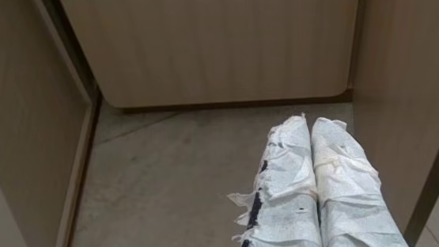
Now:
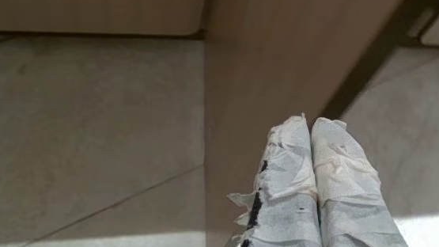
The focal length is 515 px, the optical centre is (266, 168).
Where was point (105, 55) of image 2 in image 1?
[260, 122]
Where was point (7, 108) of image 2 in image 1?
[174, 173]
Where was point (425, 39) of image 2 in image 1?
out of view
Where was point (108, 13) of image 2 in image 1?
[262, 79]
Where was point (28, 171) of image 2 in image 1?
[190, 228]
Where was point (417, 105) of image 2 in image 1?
out of view
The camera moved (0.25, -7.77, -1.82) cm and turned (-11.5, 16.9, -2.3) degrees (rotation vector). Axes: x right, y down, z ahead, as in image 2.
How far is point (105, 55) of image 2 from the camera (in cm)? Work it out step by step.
Same point in image 1: (260, 122)
Lens distortion: small
With the camera's turn undone = (260, 122) rotated by (11.5, -16.9, 2.3) degrees = (103, 5)
Parallax in y = 5 - 55 = -50 px
Pixels from centre = 5 - 168 = -163 px
Depth = (focal length · move down - pixels from centre · move ahead) / parallax = (515 · (-7.77) - (-163) · (-1.82)) / (-50) = (-4001.55 - 296.66) / (-50) = -4298.21 / (-50) = 86.0 cm
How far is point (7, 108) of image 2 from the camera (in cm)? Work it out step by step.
Same point in image 1: (174, 173)
Lens distortion: small
With the camera's turn undone = (174, 173) rotated by (11.5, -16.9, 2.3) degrees = (1, 55)
Parallax in y = 55 - 108 = -53 px
Pixels from centre = 55 - 168 = -113 px
Depth = (focal length · move down - pixels from centre · move ahead) / parallax = (515 · (-7.77) - (-113) · (-1.82)) / (-53) = (-4001.55 - 205.66) / (-53) = -4207.21 / (-53) = 79.4 cm
